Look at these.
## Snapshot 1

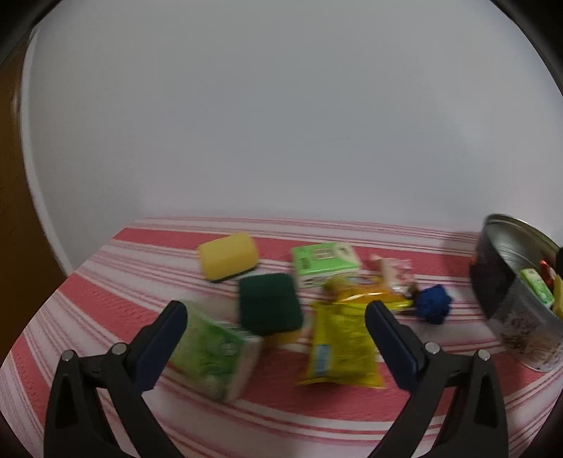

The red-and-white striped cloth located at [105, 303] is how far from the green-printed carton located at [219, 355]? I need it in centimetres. approximately 21 centimetres
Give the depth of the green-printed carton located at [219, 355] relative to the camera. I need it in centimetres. approximately 13 centimetres
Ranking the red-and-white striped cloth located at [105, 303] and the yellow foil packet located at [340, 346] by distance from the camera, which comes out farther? the red-and-white striped cloth
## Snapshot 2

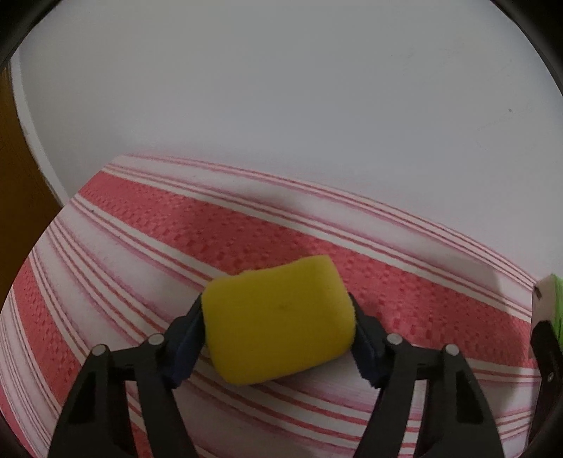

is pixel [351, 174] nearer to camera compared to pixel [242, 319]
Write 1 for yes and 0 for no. 0
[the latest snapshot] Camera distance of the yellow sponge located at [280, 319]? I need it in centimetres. approximately 9 centimetres
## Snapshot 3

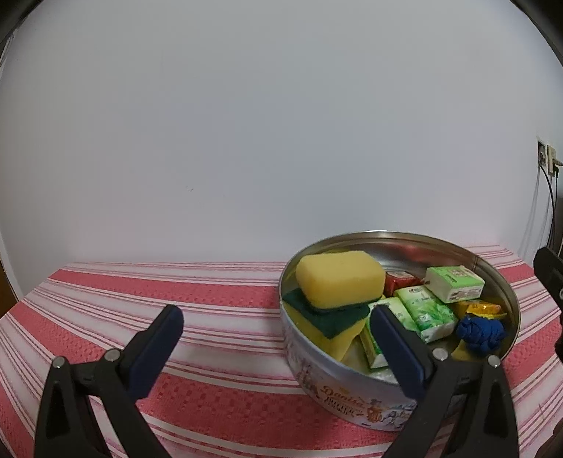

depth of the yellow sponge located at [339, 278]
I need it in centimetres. approximately 16 centimetres
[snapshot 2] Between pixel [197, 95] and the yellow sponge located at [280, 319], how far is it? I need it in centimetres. approximately 24 centimetres
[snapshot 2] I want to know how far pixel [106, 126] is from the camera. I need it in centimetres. approximately 28 centimetres
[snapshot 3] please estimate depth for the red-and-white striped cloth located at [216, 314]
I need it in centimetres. approximately 24 centimetres
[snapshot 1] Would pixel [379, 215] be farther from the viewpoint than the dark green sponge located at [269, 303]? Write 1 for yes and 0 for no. 1
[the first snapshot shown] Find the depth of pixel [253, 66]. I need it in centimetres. approximately 26 centimetres
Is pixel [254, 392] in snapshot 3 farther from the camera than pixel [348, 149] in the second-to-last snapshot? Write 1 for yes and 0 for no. 0
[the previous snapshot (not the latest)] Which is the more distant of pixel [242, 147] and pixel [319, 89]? pixel [242, 147]
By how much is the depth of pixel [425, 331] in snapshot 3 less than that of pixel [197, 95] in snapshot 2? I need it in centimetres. 3 centimetres
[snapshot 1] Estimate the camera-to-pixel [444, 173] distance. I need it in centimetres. approximately 27 centimetres
